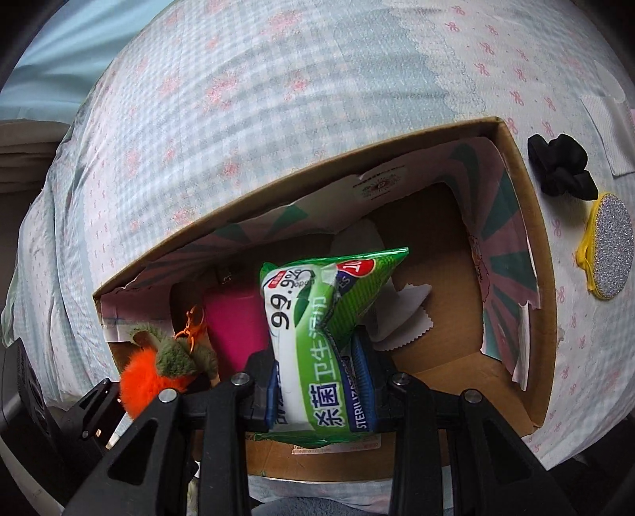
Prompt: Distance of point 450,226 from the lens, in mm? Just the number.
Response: 158

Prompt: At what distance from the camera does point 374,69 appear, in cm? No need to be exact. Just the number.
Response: 15

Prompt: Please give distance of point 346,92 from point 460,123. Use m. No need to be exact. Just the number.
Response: 0.14

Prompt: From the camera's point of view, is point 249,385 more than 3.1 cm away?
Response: Yes.

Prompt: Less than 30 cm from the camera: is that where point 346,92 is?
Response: Yes.

